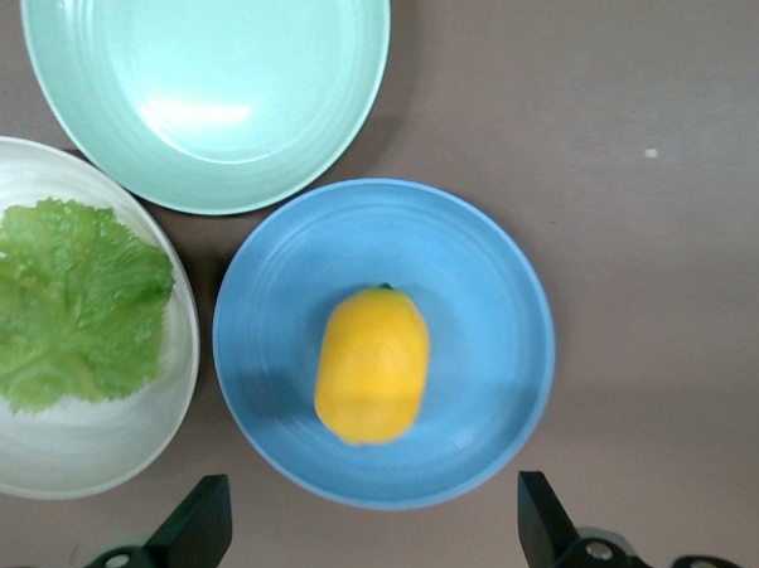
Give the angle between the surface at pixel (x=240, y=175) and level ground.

26 deg

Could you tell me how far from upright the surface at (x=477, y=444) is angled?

60 deg

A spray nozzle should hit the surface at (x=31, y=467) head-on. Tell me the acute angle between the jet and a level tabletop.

54 deg

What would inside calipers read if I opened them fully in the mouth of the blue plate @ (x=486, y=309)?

19.0 cm

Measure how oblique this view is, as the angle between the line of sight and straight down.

12 deg

